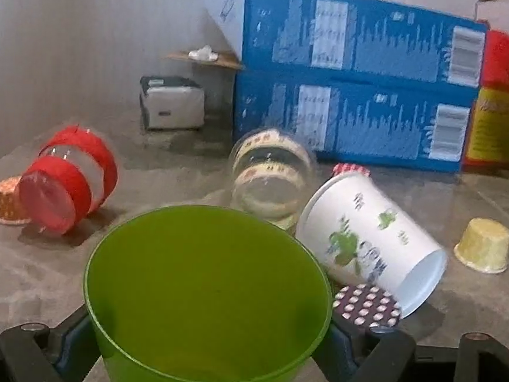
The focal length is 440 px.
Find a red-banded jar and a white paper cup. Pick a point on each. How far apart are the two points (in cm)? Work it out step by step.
Red-banded jar: at (68, 188), depth ~ 30.6 cm
White paper cup: at (373, 244), depth ~ 23.4 cm
Offset in the image plane ~ 19.7 cm
Depth offset = 30.6 - 23.4 = 7.2 cm
Straight-line distance = sqrt(offset in the image plane**2 + depth offset**2) = sqrt(19.7**2 + 7.2**2) = 21.0 cm
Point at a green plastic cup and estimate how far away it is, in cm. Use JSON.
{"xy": [206, 317], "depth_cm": 15.2}
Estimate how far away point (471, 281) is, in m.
0.28
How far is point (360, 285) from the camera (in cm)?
22.5
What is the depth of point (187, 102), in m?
0.62
